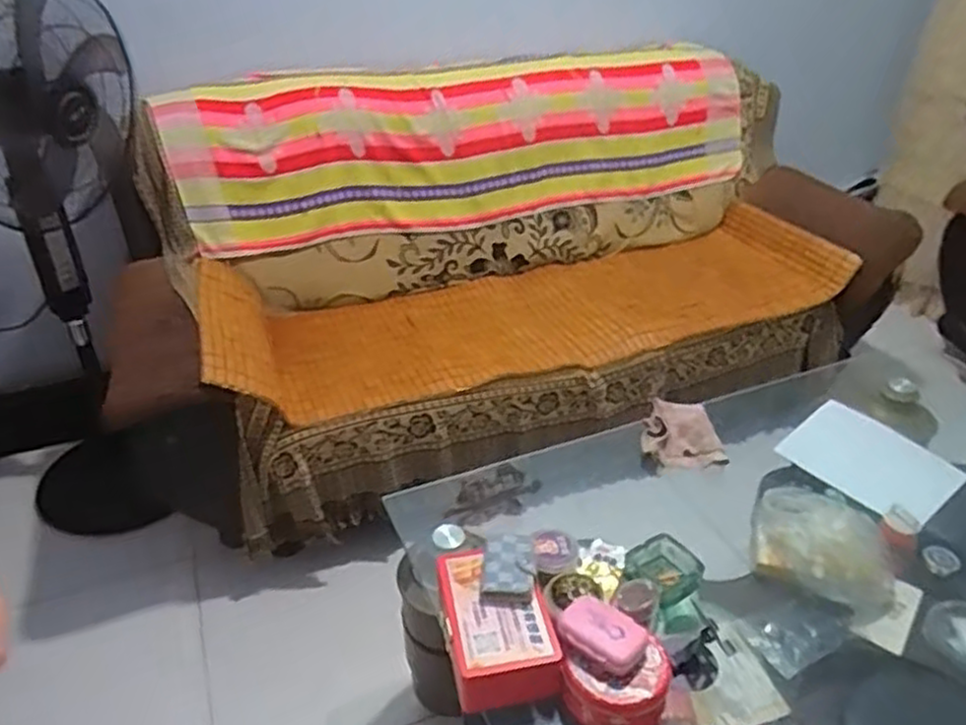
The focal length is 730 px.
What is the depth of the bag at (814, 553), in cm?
131.2
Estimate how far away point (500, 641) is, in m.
0.950
